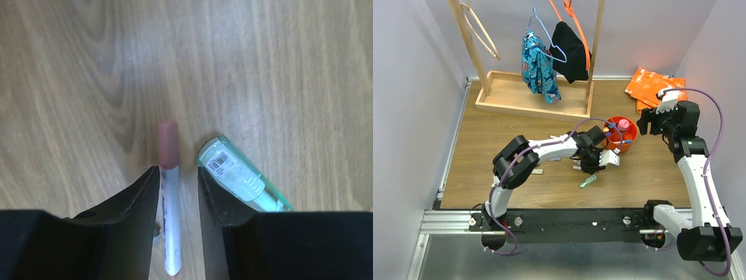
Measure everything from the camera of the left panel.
The thin white pen seen at (169, 221) lies at roughly 16cm from the camera.
The spot at pixel (19, 40) and the thin white pen seen at (169, 221) sit about 15cm from each other.
The spot at pixel (338, 78) lies at roughly 15cm from the camera.
The spot at pixel (51, 176) sits 16cm from the camera.
Seen from the camera, the spot at pixel (334, 9) lies at a depth of 14cm.
Of the spot at pixel (289, 205) and the spot at pixel (19, 40), the shallower in depth is the spot at pixel (19, 40).
The Euclidean distance from the spot at pixel (51, 176) to the spot at pixel (289, 205) measures 17cm.
Measured point to point, the spot at pixel (333, 108) and the spot at pixel (338, 78) are 2cm apart.
